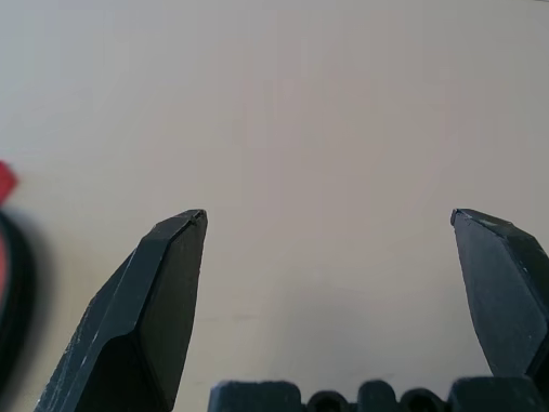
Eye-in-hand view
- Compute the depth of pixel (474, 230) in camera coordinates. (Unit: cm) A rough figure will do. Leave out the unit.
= 11
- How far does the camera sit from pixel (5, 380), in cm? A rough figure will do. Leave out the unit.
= 20
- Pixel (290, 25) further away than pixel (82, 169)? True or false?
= True
